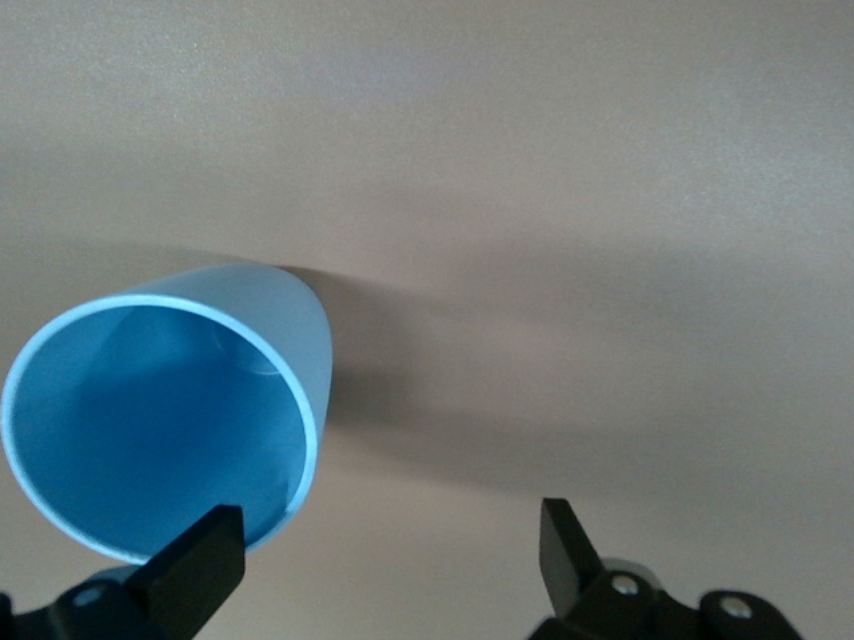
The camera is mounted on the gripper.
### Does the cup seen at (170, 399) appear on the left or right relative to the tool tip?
Left.

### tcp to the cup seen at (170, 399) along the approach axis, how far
34 millimetres.

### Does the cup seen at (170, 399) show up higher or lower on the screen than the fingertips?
Higher.

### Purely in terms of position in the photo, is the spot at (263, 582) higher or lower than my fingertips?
Lower.

